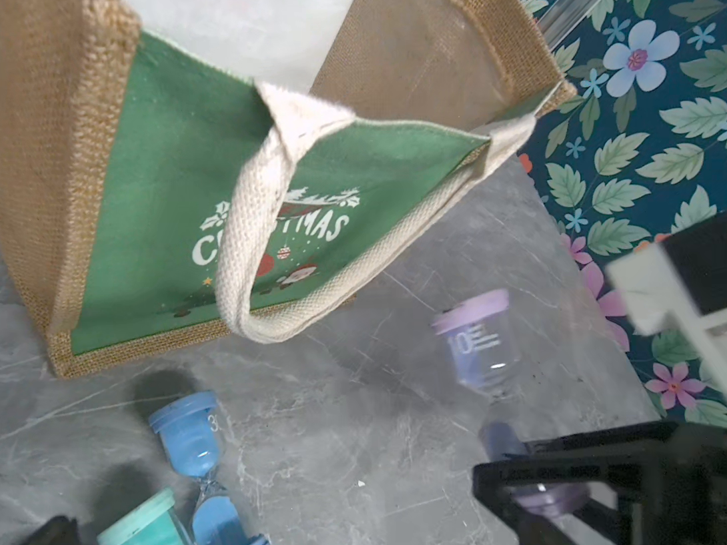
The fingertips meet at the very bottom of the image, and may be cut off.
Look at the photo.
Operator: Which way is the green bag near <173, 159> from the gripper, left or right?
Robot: left
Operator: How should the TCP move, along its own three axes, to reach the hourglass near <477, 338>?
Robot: right by 0.084 m, down by 0.034 m, forward by 0.123 m
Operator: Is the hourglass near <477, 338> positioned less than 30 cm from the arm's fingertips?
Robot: yes
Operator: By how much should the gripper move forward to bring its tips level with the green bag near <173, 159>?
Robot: 0.103 m
